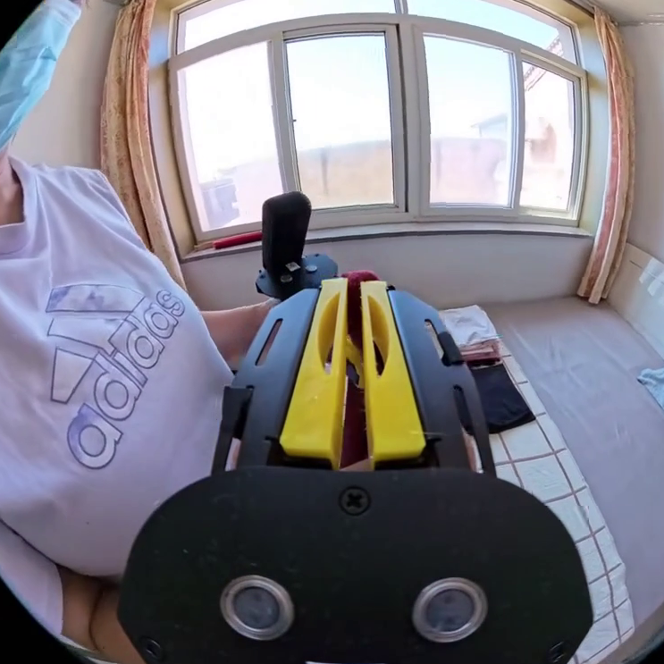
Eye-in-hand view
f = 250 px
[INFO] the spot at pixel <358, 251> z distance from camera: 123.5 centimetres
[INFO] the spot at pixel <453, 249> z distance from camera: 120.2 centimetres
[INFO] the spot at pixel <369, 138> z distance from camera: 109.3 centimetres
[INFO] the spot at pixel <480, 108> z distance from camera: 91.1 centimetres
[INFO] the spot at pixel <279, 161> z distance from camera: 117.4 centimetres
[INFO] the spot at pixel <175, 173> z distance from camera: 116.9 centimetres
